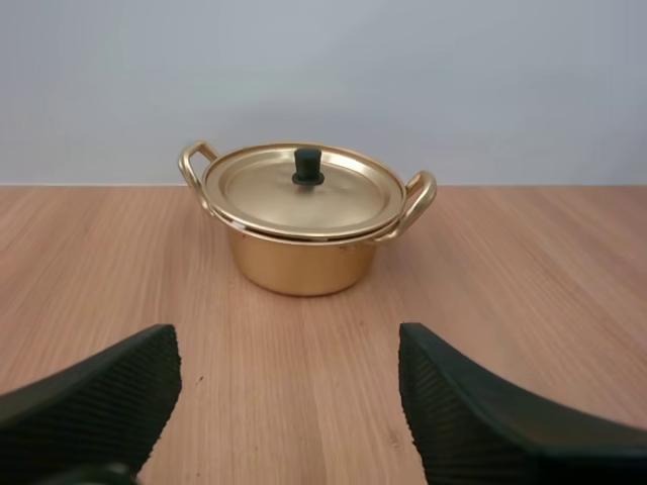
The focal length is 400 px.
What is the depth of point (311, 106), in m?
0.433
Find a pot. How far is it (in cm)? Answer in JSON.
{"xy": [308, 211], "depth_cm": 29.8}
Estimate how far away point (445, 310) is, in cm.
32.7
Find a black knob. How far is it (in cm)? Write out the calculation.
Position in the image: (308, 174)
Edge pixels: (308, 148), (308, 185)
Apparent size = 185 - 148 = 37 px
Actual size ≈ 3.0 cm
Depth = focal length · actual size / apparent size = 400 · 3.0 / 37 = 32.4 cm
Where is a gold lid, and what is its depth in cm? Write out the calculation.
Position in the image: (270, 189)
Edge pixels: (203, 182), (403, 201)
Apparent size = √((403 - 203)² + (201 - 182)²) = 201 px
Actual size ≈ 16.4 cm
Depth = focal length · actual size / apparent size = 400 · 16.4 / 201 = 32.6 cm
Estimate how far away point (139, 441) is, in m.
0.094
